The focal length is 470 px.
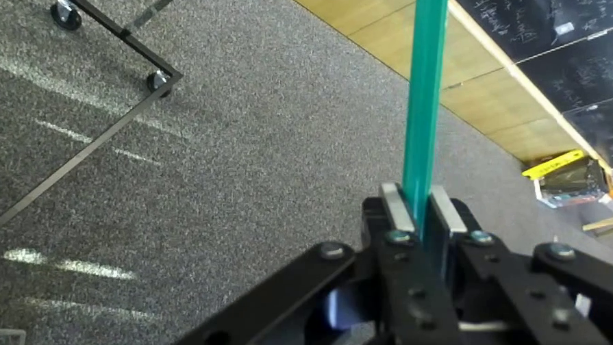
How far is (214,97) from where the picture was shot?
6.878 feet

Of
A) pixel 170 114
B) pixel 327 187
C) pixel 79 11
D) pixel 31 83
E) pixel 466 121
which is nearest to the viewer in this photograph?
pixel 31 83

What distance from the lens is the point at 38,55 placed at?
5.134ft

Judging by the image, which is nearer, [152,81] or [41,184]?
[41,184]

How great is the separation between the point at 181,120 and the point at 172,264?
22.87 inches

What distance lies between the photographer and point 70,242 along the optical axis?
4.962 ft

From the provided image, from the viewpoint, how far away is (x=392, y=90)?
3415mm

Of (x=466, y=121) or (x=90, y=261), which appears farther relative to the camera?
(x=466, y=121)

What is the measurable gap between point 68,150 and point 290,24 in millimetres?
1500

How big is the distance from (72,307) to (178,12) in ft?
4.16

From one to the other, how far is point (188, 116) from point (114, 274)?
707mm

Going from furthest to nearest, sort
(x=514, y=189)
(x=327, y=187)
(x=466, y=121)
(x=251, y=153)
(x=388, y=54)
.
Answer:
(x=514, y=189) → (x=466, y=121) → (x=388, y=54) → (x=327, y=187) → (x=251, y=153)

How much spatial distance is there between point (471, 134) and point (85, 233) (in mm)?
3720

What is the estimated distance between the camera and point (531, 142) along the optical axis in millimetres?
4881

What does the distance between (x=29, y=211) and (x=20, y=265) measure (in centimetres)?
15.8

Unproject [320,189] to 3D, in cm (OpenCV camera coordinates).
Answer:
(7.5, 9.2, 250.4)

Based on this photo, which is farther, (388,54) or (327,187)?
(388,54)

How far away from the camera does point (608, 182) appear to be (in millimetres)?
5580

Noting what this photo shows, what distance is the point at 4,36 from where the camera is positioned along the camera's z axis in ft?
4.93

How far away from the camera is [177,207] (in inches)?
71.96

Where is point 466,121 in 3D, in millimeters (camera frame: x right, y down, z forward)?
(1511, -483, 4374)

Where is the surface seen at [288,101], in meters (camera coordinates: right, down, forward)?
(-0.096, -0.377, 2.481)

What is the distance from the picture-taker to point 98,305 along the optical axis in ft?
5.02
